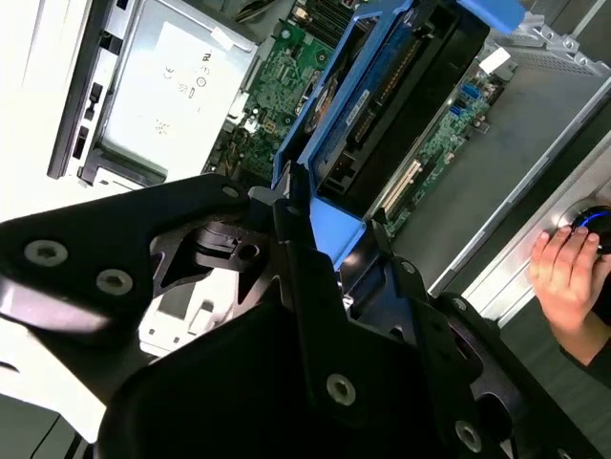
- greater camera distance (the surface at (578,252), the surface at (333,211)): the surface at (578,252)
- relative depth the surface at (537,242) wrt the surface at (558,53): 24 centimeters
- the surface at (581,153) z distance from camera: 29 centimeters
